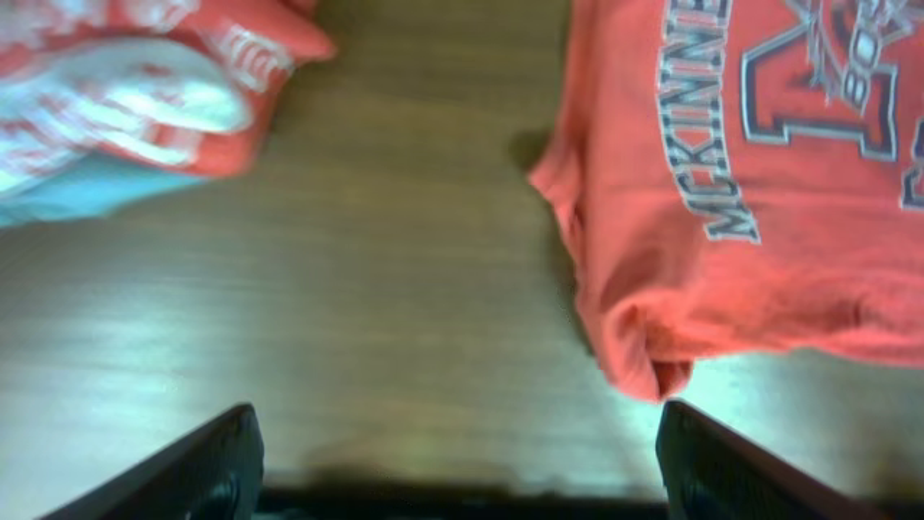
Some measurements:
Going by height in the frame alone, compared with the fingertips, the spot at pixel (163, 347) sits higher.
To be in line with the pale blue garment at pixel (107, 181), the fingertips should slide 0.18 m left.
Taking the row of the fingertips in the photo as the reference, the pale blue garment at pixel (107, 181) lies above it.
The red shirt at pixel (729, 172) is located 0.30 m from the end effector's fingertips.
